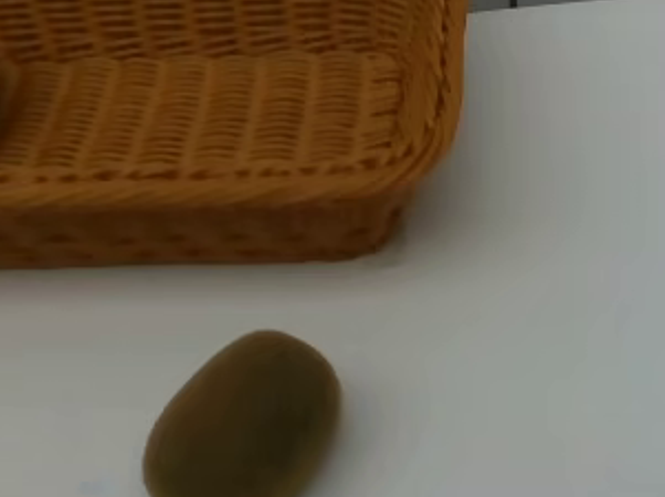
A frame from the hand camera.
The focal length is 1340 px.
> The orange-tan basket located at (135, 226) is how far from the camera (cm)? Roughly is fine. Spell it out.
fifty-five centimetres
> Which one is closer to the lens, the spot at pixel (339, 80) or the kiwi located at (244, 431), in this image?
the kiwi located at (244, 431)
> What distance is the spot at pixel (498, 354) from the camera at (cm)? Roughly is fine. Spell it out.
fifty-one centimetres
